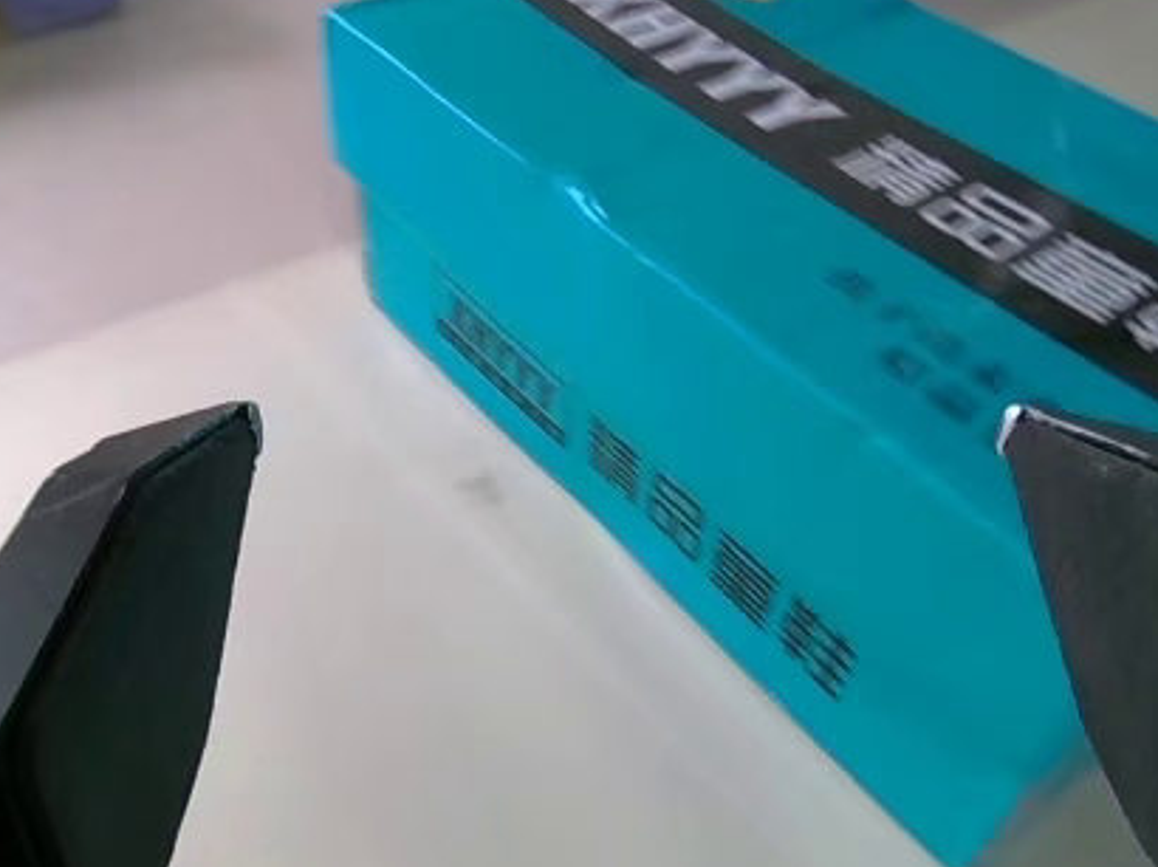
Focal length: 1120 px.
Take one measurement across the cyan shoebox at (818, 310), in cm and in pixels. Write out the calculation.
Physical size ≈ 13.0 cm
Endpoints: (607, 524), (1054, 73)
Size in pixels = √((1054 - 607)² + (524 - 73)²) = 635 px
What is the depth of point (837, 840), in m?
0.185
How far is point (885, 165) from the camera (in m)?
0.200
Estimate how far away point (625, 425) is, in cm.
20.7
